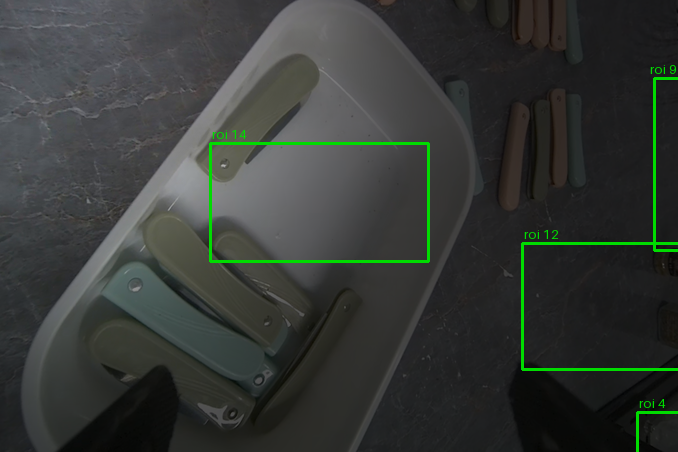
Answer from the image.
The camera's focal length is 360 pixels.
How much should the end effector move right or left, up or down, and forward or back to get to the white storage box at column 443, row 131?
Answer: Move 70 mm right, 4 mm up and 171 mm forward.
